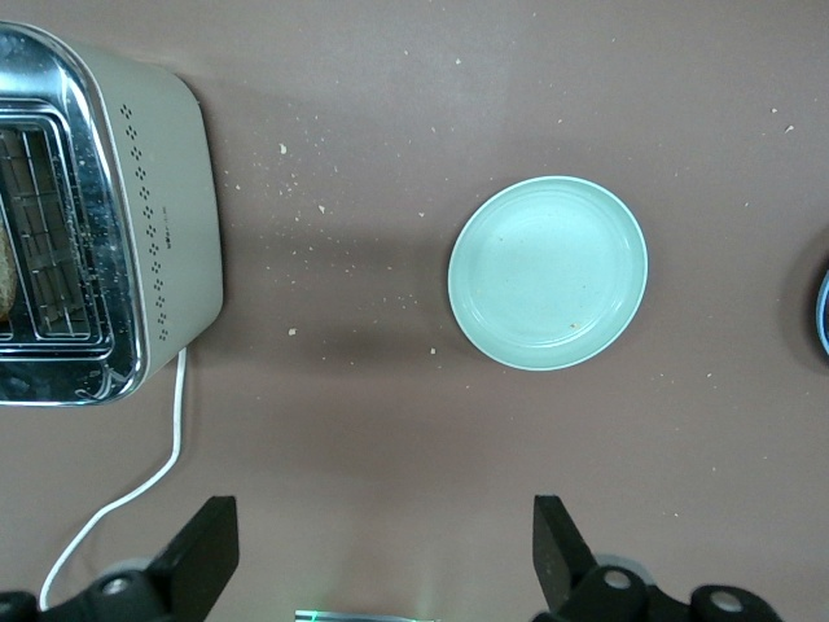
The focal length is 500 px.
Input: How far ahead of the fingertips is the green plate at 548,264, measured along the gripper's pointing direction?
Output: 35.8cm
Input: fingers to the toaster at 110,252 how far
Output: 26.8cm
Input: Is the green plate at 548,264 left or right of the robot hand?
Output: Right
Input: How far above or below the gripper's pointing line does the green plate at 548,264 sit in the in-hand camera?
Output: Up by 8.4cm
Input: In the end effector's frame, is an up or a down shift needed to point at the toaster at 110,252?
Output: Up
